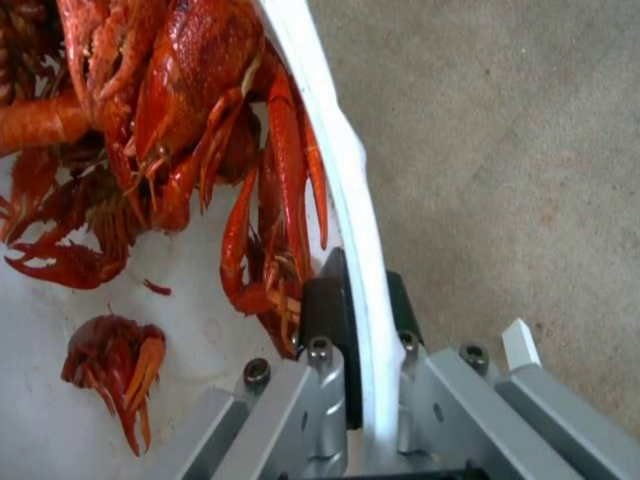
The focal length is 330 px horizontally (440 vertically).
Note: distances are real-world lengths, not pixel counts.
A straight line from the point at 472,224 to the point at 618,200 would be 25 centimetres long.
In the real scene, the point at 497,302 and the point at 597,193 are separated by 23 centimetres, point to point.
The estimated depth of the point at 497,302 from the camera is 67 centimetres.
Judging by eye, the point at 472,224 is 65 centimetres from the camera.
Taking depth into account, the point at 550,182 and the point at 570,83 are 13 centimetres apart.
